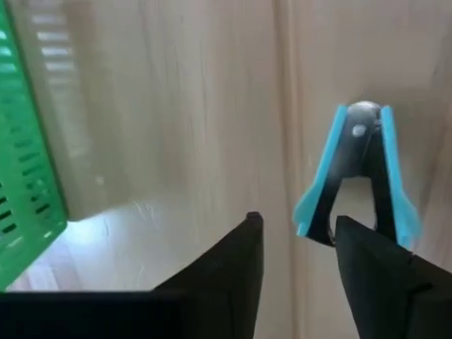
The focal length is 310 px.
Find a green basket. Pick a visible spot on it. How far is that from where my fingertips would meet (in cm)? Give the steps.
Where the fingertips would meet: pixel (300, 228), depth ~ 11.0 cm
Green basket: pixel (14, 209), depth ~ 16.3 cm
Forward = object depth - fingertip depth = 16.3 - 11.0 = 5.3 cm
Right of the fingertips ~ -14.8 cm
Down from the fingertips ~ -0.1 cm
Straight-line distance = sqrt(forward**2 + right**2 + down**2) = sqrt(5.3**2 + (-14.8)**2 + (-0.1)**2) = 15.7 cm
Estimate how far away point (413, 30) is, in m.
0.131
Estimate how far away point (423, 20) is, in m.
0.129
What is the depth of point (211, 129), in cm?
16.6
